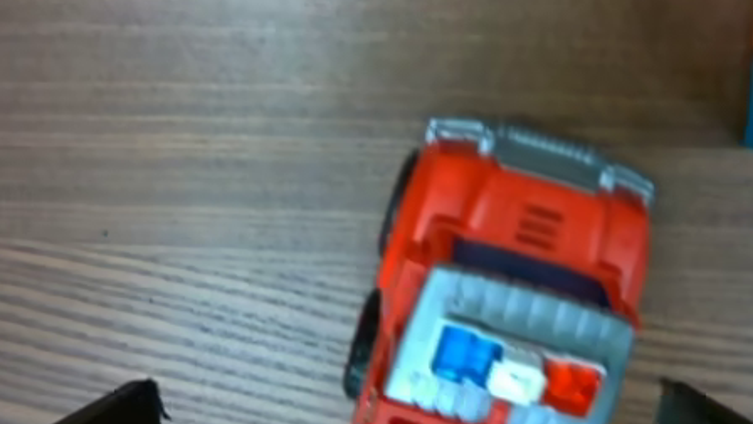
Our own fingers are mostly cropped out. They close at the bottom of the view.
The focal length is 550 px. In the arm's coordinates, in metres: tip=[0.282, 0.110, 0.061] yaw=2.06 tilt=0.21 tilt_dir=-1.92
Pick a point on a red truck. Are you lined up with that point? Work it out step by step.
Red truck: at (503, 315)
Where the gripper would land: (409, 392)
Gap right in the picture ≈ 0.016 m
Gap up in the picture ≈ 0.015 m
Picture right, in the arm's axes = (cos(yaw), sin(yaw)) = (cos(2.06), sin(2.06)) = (-0.470, 0.883)
Picture up, in the arm's axes = (-sin(yaw), cos(yaw)) = (-0.883, -0.470)
Move = gap right × picture right + gap up × picture up = 0.016 × (-0.470, 0.883) + 0.015 × (-0.883, -0.470) = (-0.021, 0.007) m
New position = tip + move = (0.282, 0.110) + (-0.021, 0.007) = (0.261, 0.117) m
Length of the move = √((-0.021)² + 0.007²) = 0.022 m
Lined up (within 0.02 m)? 0.022 ≥ 0.02, so no
